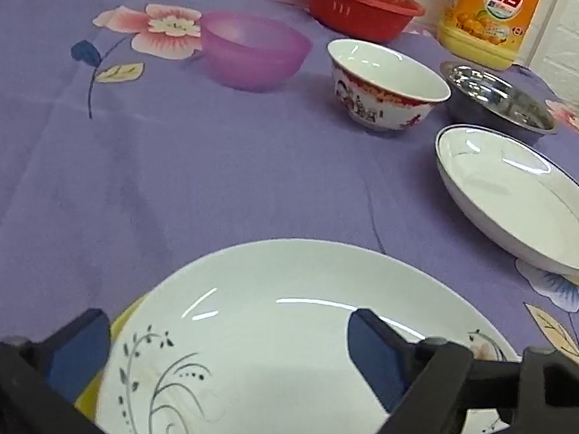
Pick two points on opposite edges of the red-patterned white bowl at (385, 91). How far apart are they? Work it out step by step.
Real span ≈ 8.6 cm
Edge pixels: (332, 70), (431, 109)
Apparent span = √((431 − 332)² + (109 − 70)²) = 106 px
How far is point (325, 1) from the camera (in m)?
0.617
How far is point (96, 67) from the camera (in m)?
0.388
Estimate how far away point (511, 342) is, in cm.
24.7
